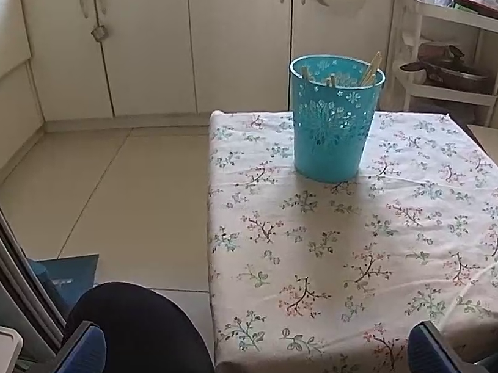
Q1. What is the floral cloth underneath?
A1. The teal container

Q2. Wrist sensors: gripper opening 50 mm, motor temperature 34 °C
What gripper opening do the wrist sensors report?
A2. 50 mm

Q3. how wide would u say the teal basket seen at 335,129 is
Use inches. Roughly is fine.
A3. 4 inches

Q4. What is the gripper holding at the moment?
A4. The gripper isn't holding anything.

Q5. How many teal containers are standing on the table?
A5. One

